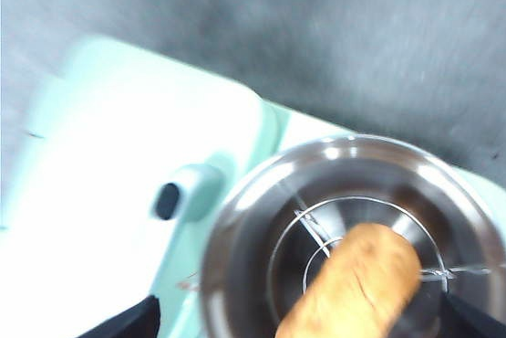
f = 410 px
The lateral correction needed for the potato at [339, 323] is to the right.
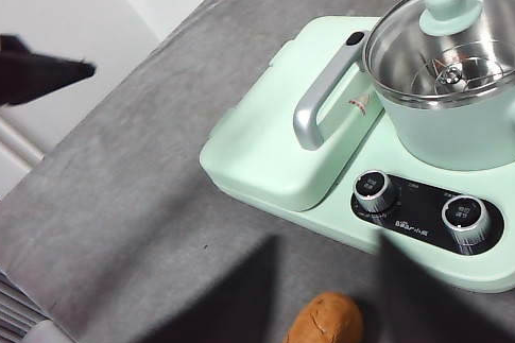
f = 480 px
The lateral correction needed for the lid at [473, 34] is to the right.
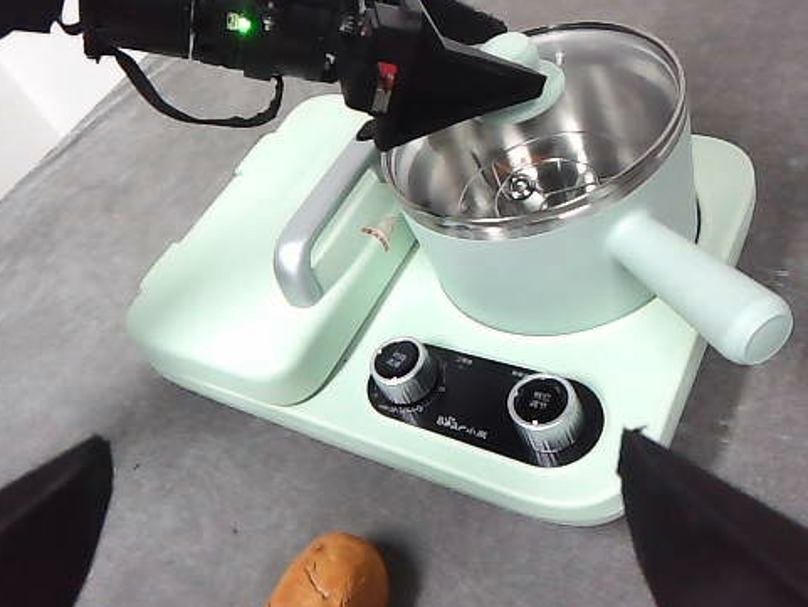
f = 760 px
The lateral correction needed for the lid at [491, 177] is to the right.
